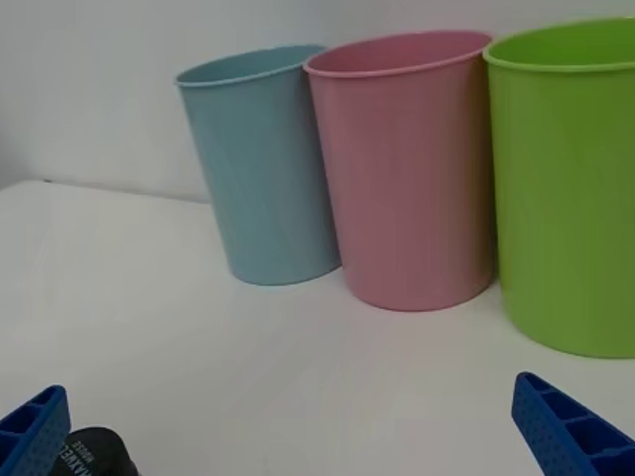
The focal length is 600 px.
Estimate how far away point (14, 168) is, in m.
1.22
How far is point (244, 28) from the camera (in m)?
0.72
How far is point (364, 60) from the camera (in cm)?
59.7
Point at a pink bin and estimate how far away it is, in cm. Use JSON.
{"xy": [404, 143], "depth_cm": 48.7}
